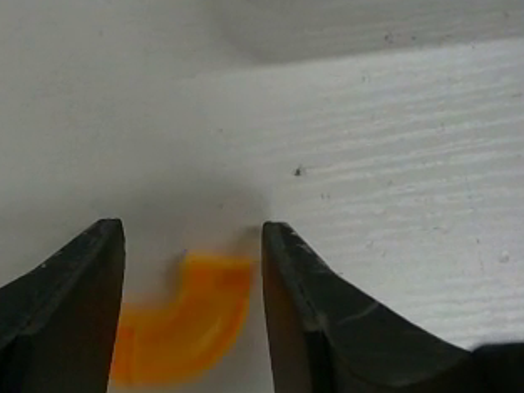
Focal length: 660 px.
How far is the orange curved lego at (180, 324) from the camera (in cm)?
15.9
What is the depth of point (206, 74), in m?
0.15
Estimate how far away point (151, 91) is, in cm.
15.3
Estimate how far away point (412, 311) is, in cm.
15.7
